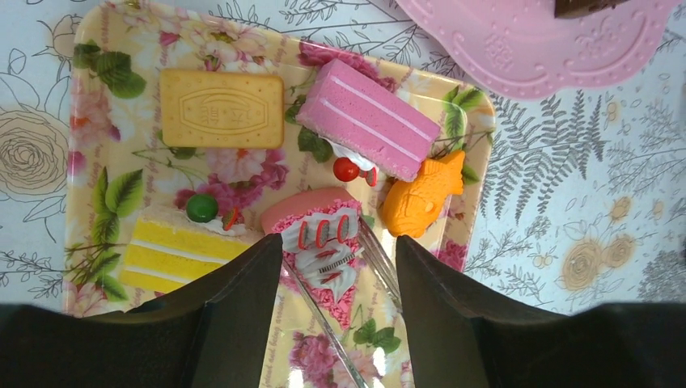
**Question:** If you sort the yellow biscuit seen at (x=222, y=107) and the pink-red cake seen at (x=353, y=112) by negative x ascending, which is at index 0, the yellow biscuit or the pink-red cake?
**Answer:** the pink-red cake

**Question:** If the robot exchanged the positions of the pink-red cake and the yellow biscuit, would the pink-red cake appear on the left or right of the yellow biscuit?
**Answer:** left

